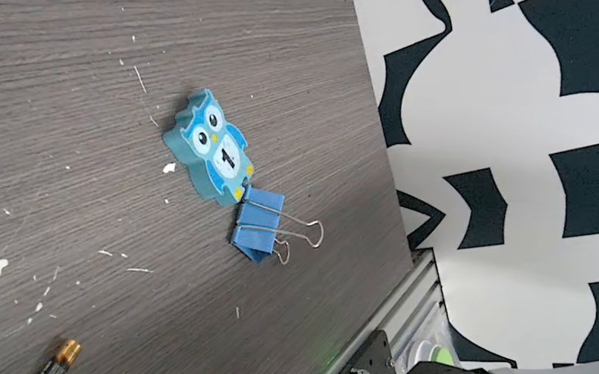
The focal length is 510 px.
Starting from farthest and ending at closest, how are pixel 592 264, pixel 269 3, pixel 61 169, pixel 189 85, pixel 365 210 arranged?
1. pixel 592 264
2. pixel 365 210
3. pixel 269 3
4. pixel 189 85
5. pixel 61 169

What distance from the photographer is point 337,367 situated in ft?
1.581

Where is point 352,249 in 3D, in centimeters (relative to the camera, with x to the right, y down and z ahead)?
(5.3, 6.5, 55.1)

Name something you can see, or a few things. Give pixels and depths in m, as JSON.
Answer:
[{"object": "blue binder clip", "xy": [258, 225], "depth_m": 0.394}]

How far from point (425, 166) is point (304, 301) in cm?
33.1

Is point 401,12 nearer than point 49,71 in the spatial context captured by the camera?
No

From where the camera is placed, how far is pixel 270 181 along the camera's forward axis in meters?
0.448

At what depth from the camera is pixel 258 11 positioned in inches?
18.81

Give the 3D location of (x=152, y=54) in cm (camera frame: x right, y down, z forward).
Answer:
(-10.3, -8.2, 35.5)

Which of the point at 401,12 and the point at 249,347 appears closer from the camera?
the point at 249,347

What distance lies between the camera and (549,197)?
0.661 m

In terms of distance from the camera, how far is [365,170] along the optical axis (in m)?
0.609

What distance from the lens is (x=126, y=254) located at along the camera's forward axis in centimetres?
30.2

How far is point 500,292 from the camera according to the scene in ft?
2.331

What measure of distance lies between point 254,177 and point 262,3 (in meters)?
0.155

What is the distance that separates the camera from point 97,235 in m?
0.288

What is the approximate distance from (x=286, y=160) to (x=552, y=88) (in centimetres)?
34.4

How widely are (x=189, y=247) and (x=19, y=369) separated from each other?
0.467ft
